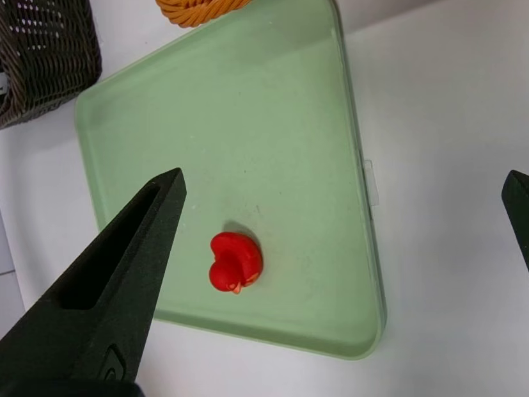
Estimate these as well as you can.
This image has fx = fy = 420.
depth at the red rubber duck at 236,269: 13.1 inches
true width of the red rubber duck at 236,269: 1.6 inches
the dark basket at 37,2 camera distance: 15.7 inches
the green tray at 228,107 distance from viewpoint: 13.6 inches
